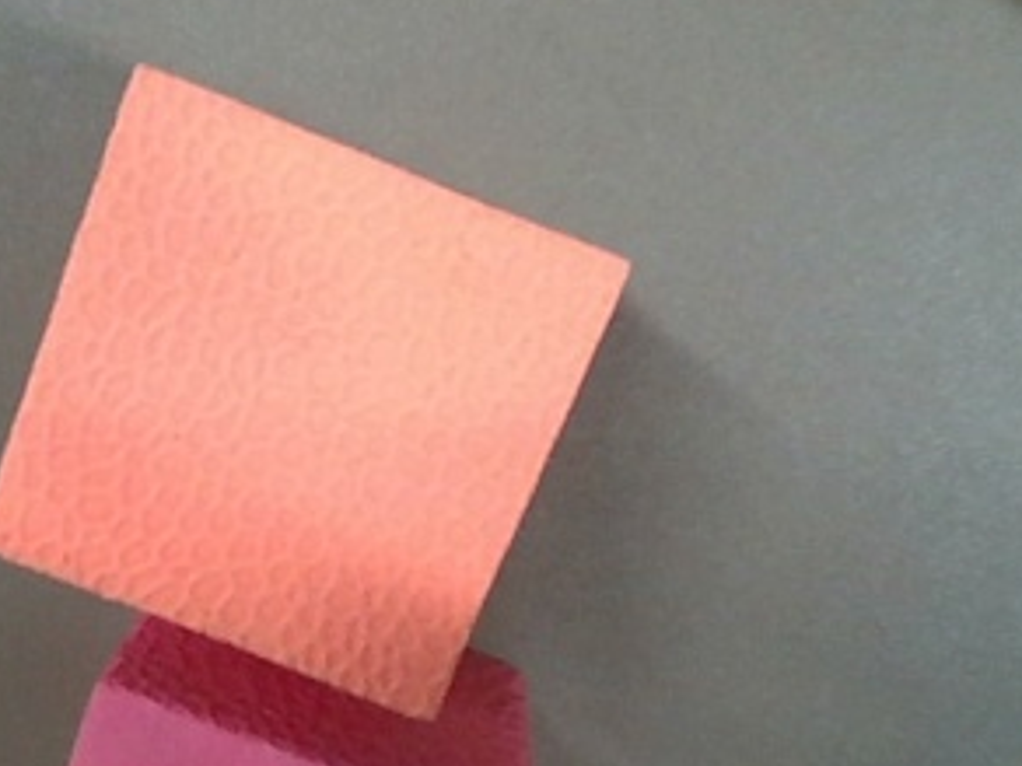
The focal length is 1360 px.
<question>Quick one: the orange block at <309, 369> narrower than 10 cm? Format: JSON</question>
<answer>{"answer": true}</answer>
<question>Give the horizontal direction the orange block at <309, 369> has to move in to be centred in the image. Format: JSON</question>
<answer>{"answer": "right"}</answer>
